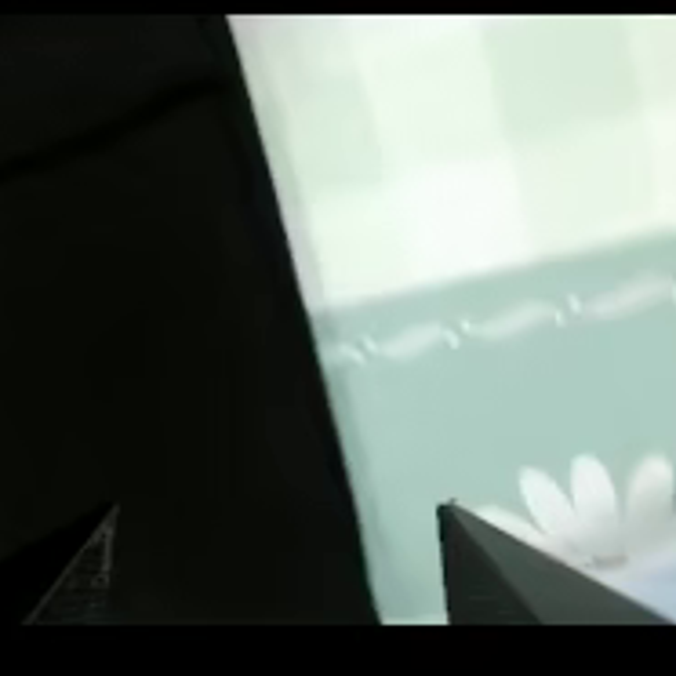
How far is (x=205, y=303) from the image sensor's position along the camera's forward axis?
301mm

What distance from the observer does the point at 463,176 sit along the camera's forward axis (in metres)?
0.292

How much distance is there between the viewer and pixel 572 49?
27.3 centimetres

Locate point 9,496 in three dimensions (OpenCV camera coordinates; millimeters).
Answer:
(-129, 62, 316)

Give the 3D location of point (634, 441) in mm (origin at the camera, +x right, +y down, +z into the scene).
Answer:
(100, 35, 291)

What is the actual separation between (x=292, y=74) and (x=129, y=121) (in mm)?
61

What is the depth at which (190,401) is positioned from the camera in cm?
30.7

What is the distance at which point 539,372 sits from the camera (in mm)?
298

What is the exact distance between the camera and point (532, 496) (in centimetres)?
30.6

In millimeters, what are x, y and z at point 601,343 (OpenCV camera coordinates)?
(88, 2, 290)

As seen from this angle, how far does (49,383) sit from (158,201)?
8.1cm

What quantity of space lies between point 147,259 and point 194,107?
5.6cm

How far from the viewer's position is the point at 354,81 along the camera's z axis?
296mm

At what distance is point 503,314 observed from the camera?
11.71 inches

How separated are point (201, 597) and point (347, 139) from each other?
0.184 meters

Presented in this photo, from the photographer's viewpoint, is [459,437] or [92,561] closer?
[92,561]

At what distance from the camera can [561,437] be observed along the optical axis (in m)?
0.299

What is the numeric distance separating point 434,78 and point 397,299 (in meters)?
0.077

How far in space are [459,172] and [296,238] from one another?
0.211ft
